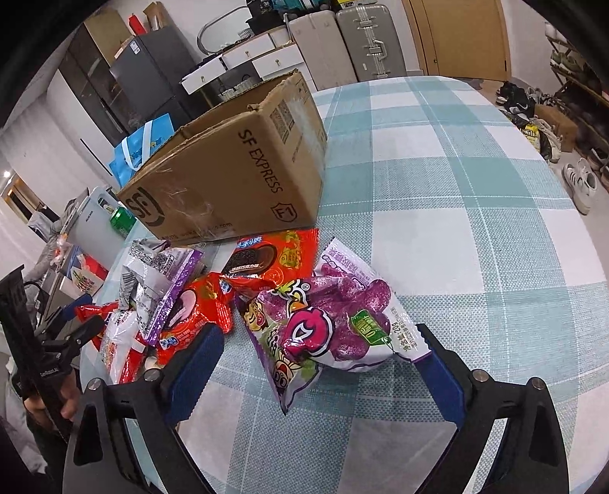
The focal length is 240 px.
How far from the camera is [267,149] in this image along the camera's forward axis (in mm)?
142

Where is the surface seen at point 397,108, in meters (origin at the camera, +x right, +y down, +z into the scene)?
(0.144, -0.224, 0.307)

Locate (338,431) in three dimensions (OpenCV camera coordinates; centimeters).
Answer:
(1.9, 11.0, 10.7)

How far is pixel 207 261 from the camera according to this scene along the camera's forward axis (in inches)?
9.66

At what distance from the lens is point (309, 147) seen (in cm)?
21.1

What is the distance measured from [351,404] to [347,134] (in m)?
0.32

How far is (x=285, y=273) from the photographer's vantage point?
0.16 m

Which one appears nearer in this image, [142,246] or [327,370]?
[327,370]

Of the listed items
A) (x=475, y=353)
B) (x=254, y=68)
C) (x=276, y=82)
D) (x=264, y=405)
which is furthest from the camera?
(x=254, y=68)

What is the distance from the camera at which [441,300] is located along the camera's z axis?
5.17 inches

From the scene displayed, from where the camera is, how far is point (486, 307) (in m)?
0.11

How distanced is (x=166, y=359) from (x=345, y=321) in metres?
0.16

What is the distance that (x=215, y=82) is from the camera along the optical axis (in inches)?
69.60

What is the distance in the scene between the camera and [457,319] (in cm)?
12.0

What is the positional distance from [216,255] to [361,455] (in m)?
0.23

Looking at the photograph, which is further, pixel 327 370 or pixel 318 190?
pixel 318 190

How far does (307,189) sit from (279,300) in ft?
0.33

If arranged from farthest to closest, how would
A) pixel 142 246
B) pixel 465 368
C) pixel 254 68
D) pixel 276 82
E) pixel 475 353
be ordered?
pixel 254 68, pixel 276 82, pixel 142 246, pixel 475 353, pixel 465 368

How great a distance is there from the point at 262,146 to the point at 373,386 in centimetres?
16.3

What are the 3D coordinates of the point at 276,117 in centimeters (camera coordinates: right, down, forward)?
(-2.1, -9.3, 15.0)

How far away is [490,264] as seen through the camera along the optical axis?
0.13m

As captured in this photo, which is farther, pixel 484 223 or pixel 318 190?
pixel 318 190

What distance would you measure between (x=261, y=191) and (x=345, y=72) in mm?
1817
